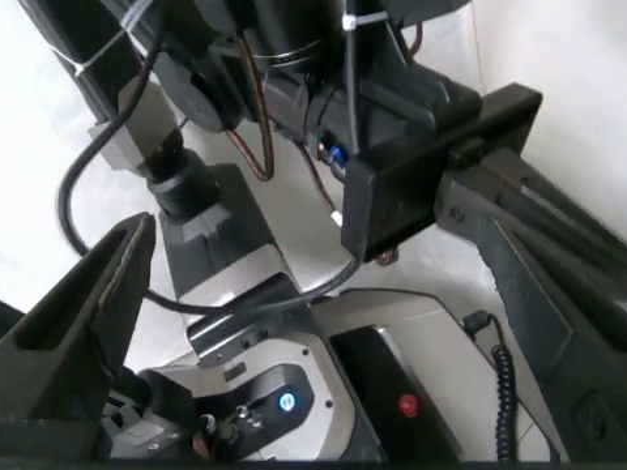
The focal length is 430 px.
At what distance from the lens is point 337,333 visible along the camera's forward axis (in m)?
0.828

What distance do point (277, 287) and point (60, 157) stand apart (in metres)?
0.518

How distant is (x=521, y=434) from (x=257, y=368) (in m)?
0.458

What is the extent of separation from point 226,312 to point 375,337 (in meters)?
0.335

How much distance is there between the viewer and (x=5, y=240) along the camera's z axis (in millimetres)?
834

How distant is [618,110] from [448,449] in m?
0.560

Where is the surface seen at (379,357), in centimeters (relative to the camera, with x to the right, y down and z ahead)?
(12.2, 23.1, 80.8)

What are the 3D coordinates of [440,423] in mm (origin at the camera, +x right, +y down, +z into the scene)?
(218, 326, 742)

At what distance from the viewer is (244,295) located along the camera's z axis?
2.027 ft

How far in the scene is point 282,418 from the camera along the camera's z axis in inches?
21.42

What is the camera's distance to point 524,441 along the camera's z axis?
27.62 inches

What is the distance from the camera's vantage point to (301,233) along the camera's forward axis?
1.197 m

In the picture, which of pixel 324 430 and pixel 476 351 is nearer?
pixel 324 430

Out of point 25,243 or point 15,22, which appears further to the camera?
point 25,243

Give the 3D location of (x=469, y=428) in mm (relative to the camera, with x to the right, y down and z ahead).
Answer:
(263, 329, 731)

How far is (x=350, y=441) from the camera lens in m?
0.527

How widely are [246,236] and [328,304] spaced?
0.916ft

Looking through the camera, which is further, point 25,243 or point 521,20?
point 25,243

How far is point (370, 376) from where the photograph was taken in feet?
2.615

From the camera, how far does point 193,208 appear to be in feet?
2.377

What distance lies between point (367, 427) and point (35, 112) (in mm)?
756
